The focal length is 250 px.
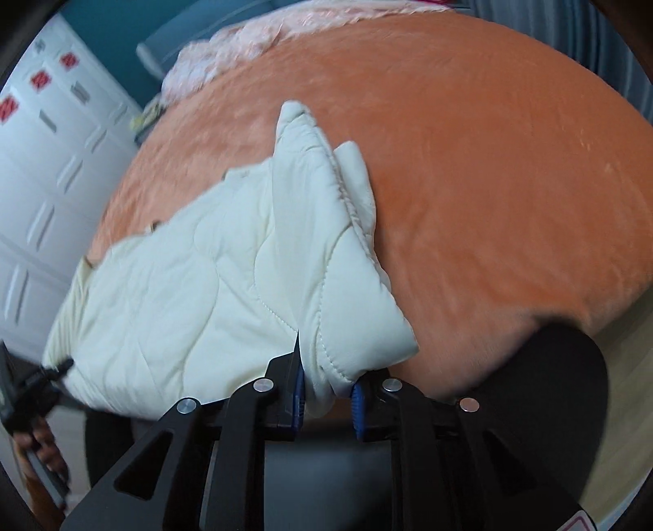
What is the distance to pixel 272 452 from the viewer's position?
16.9cm

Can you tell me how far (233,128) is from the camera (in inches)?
17.06

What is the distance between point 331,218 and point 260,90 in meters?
0.613

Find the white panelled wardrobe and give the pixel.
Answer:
[49,172]

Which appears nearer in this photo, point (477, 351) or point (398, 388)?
point (398, 388)

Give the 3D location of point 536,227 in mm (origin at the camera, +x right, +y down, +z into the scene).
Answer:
(170, -39, 152)

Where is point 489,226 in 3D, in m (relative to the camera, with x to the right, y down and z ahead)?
(0.128, -0.039, 0.169)

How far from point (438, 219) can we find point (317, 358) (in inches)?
5.98

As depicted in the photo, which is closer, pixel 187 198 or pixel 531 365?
pixel 531 365

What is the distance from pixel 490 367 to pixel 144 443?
0.182 meters

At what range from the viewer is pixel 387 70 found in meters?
0.345

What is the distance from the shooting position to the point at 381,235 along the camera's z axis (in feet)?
0.658

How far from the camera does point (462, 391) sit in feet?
0.445

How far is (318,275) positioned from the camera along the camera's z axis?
110 mm

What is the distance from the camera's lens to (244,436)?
54mm

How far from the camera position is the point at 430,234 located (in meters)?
0.185

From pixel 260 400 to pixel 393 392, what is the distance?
0.042 metres

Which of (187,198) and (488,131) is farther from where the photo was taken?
(187,198)
